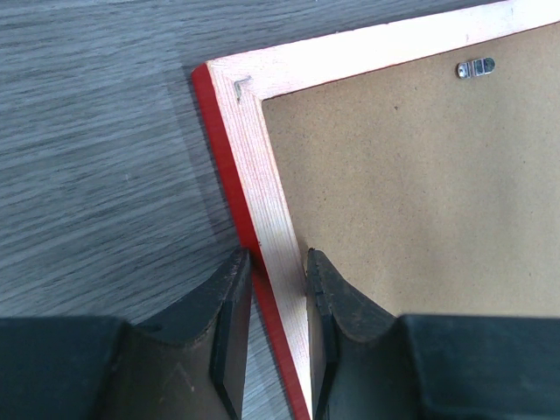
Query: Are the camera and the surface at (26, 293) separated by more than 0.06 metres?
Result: yes
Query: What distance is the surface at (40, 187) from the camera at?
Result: ~0.117 metres
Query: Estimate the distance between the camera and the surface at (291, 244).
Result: ~0.148 metres
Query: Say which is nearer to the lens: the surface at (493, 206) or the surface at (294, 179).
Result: the surface at (294, 179)
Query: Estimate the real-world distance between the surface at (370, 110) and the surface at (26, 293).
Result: ~0.144 metres
